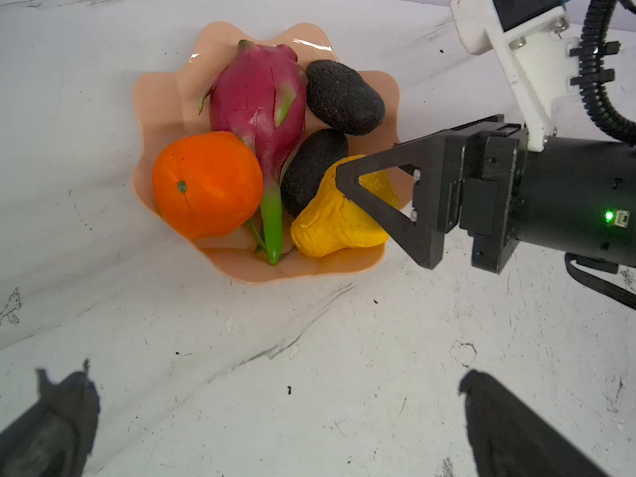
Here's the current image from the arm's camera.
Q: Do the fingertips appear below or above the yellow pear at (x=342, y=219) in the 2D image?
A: below
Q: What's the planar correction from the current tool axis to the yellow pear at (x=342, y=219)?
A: right 3.6 cm / down 3.9 cm
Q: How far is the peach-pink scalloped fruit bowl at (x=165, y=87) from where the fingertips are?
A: around 28.9 cm
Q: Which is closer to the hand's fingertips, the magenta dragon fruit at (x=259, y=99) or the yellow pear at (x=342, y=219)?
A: the yellow pear
